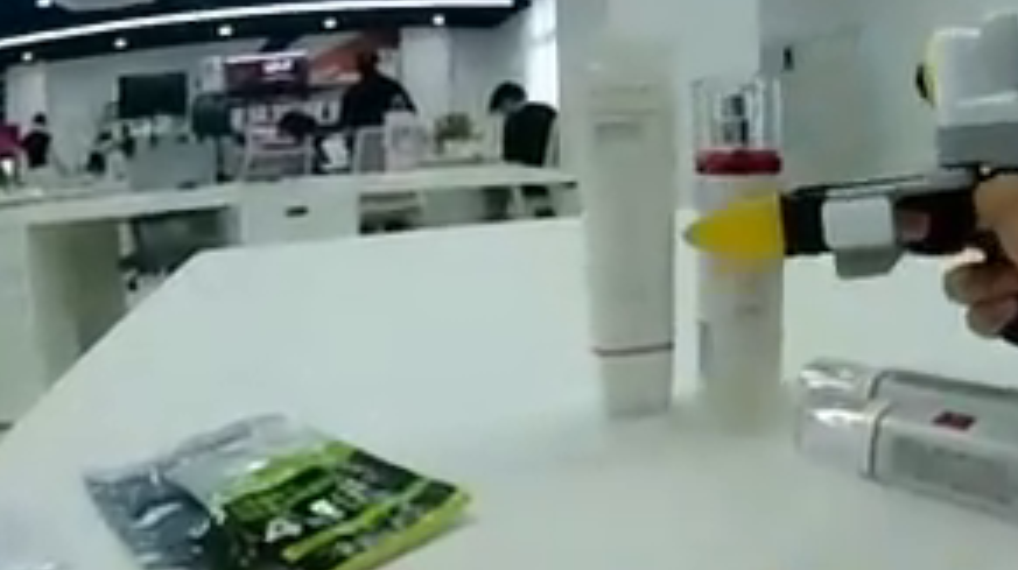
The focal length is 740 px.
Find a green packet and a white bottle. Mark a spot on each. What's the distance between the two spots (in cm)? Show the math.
Green packet: at (260, 515), depth ≈ 25.4 cm
White bottle: at (634, 159), depth ≈ 34.8 cm
Difference in the image plane ≈ 20.8 cm
Depth difference = 34.8 - 25.4 = 9.4 cm
Total distance = sqrt(difference in the image plane^2 + depth difference^2) = sqrt(20.8^2 + 9.4^2) = 22.8 cm
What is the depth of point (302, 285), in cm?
71.7
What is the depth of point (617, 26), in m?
2.83
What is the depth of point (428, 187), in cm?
266.9
